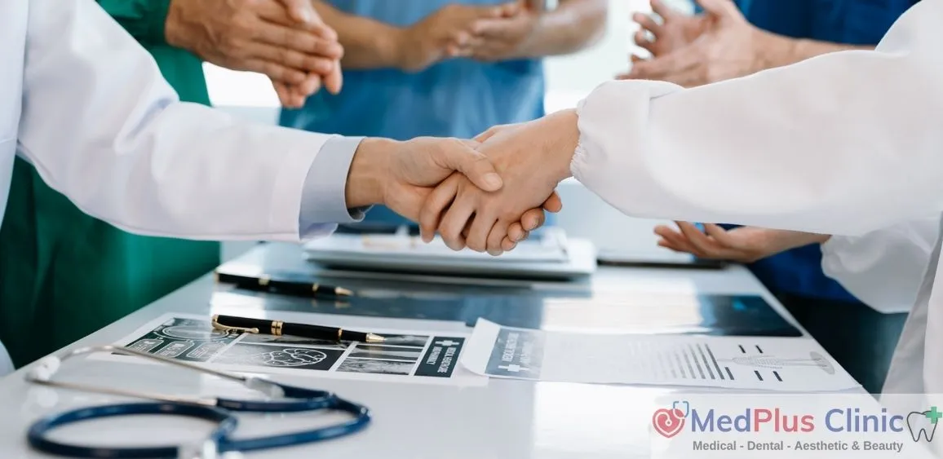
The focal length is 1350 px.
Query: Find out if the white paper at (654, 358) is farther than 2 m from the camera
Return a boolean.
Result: false
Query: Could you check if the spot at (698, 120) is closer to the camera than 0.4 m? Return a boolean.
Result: false
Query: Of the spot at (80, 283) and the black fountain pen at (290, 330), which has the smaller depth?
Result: black fountain pen at (290, 330)
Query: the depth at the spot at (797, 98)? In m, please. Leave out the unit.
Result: 0.920
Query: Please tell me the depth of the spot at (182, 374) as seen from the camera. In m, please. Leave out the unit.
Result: 0.929
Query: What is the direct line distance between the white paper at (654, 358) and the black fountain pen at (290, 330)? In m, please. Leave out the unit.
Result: 0.275
